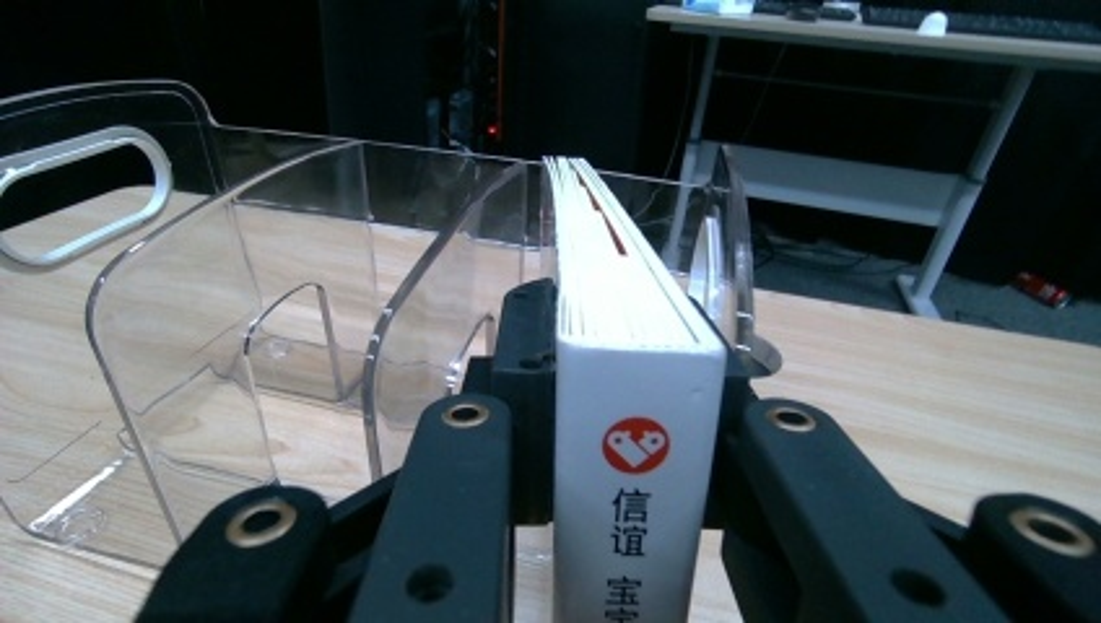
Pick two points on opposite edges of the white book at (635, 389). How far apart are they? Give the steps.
True span: about 2.0 cm
Endpoints: (557, 390), (723, 388)
Span in pixels = sqrt((723 - 557)^2 + (390 - 388)^2) = 166 px
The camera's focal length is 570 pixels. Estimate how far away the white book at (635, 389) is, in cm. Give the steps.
Distance from the camera = focal length * true span / span in pixels = 570 * 2.0 / 166 = 6.9 cm
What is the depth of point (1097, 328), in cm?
171.5
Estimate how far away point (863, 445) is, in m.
0.28
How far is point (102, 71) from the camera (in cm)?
108.6
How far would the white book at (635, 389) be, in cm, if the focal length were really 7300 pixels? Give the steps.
Distance from the camera = focal length * true span / span in pixels = 7300 * 2.0 / 166 = 88.0 cm
